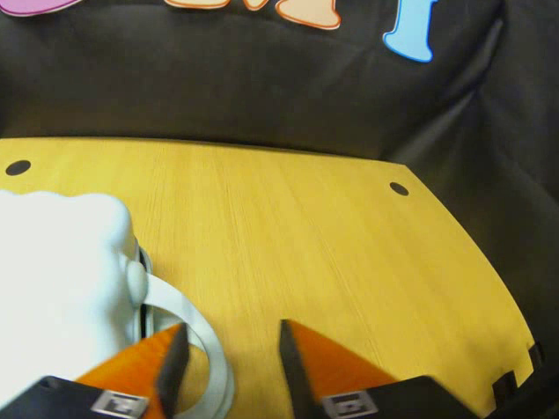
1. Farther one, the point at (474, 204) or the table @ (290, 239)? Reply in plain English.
The point at (474, 204) sits farther back.
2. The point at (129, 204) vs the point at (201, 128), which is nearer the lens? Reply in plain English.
It looks like the point at (129, 204) is nearer.
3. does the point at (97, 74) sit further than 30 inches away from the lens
No.
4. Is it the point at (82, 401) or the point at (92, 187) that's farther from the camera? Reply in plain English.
Probably the point at (92, 187).
